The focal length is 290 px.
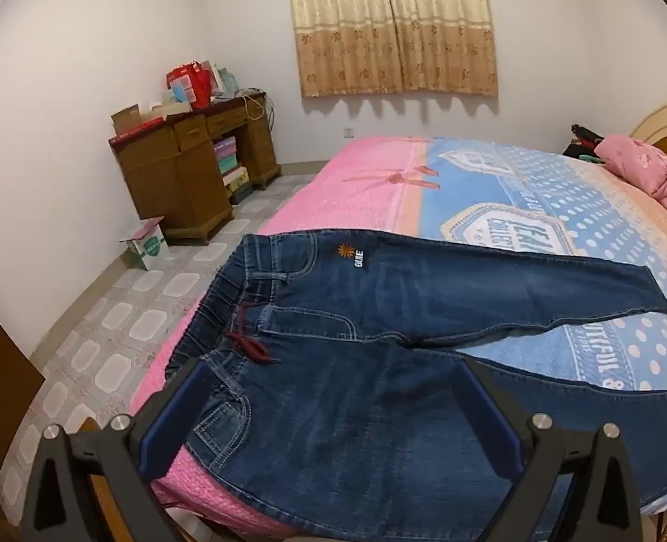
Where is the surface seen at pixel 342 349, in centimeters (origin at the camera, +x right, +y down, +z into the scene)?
(1.1, 9.2, 32.9)

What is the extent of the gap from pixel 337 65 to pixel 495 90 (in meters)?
1.19

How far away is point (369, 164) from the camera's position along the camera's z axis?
0.93 meters

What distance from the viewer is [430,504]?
192 millimetres

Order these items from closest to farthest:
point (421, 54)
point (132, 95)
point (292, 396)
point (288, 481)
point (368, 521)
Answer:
point (368, 521), point (288, 481), point (292, 396), point (132, 95), point (421, 54)

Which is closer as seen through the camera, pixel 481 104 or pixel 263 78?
pixel 481 104

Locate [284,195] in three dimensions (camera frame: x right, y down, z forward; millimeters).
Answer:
(-368, -576, 2114)

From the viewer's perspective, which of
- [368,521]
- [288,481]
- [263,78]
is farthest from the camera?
[263,78]

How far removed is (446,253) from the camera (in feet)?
1.61

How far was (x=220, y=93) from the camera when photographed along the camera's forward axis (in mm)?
1832

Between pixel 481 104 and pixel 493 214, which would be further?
pixel 481 104

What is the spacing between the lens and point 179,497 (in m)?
0.23

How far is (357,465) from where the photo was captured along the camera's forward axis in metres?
0.23

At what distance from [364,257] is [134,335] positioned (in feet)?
3.85

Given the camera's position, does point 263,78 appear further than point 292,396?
Yes

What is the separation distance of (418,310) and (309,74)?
2177 millimetres

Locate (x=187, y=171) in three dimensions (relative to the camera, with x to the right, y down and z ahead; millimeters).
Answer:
(-819, -563, 1411)

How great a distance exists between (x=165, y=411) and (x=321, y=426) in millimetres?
227

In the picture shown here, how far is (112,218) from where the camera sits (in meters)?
1.42

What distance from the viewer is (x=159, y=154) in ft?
4.32

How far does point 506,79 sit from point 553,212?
5.643 feet

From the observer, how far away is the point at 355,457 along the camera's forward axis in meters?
0.23

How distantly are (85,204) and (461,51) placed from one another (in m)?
2.67
